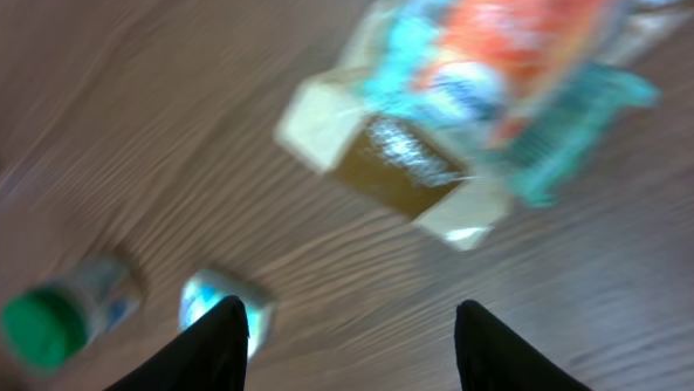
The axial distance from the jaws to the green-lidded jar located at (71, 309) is 6.3 inches.
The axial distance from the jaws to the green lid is 5.9 inches.
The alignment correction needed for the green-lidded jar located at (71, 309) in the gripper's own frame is 9.3 inches left and 6.0 inches down.
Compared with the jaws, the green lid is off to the left.
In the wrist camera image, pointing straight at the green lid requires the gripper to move down.
